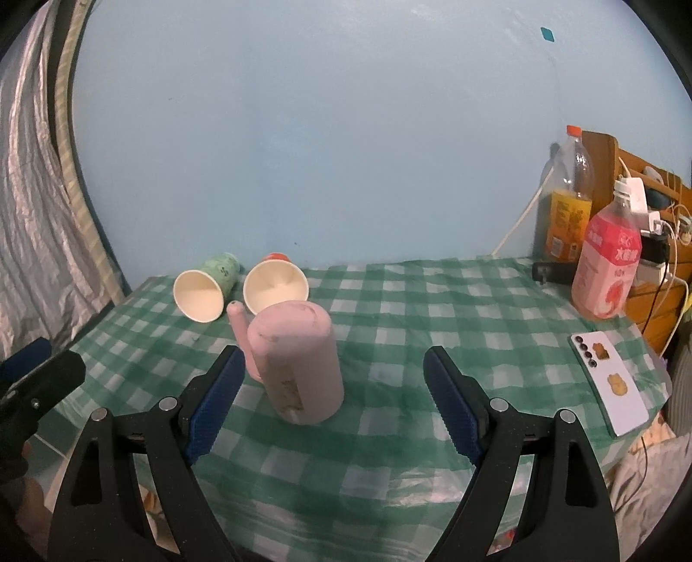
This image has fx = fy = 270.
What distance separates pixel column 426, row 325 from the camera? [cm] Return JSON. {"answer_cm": 32.4}
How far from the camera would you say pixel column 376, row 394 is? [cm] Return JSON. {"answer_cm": 24.3}
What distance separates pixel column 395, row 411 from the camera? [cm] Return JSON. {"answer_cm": 22.1}
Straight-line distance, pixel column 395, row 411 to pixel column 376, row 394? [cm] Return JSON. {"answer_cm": 2.8}
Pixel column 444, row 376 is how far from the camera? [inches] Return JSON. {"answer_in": 3.5}
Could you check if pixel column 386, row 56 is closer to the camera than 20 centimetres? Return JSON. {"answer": false}
